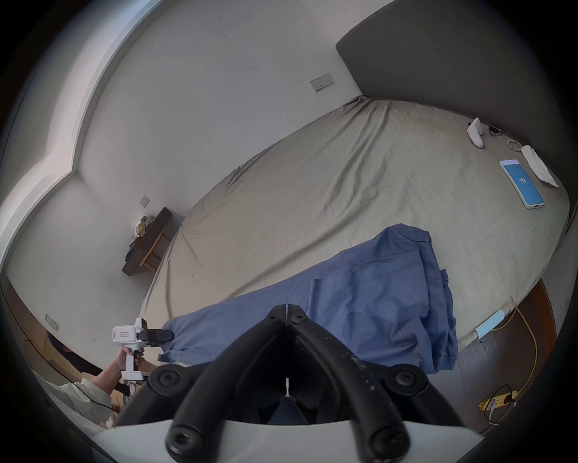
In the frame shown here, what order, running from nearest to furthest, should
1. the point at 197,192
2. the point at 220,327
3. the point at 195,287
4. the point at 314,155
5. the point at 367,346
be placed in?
the point at 367,346, the point at 220,327, the point at 195,287, the point at 314,155, the point at 197,192

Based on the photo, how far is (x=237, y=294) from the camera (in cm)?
39.5

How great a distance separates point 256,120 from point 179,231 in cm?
114.8

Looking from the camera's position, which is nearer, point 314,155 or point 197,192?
point 314,155

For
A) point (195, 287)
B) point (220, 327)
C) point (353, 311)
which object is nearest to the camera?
point (353, 311)

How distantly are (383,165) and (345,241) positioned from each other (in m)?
0.258

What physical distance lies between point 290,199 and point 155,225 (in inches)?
65.75

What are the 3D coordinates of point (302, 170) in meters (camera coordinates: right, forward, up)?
(0.052, 0.641, 0.242)

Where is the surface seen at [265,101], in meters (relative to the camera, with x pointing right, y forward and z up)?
(-0.185, 1.063, 1.002)

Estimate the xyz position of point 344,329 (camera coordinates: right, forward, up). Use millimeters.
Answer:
(70, 186, -122)

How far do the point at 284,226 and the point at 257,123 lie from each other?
1134 millimetres

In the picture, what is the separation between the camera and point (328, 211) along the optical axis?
1.324 feet

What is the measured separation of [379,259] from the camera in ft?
0.736

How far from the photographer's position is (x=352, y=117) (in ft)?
2.473

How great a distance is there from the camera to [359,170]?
43.7cm

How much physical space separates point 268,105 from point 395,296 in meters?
1.422

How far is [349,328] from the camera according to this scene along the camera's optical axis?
0.184 meters

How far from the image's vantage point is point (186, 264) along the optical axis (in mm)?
727

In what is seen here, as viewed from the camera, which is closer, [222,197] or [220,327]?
[220,327]

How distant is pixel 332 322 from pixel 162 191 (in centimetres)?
201.1

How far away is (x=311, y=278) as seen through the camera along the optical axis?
0.284 meters

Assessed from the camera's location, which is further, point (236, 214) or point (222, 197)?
point (222, 197)

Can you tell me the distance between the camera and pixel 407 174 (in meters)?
0.327
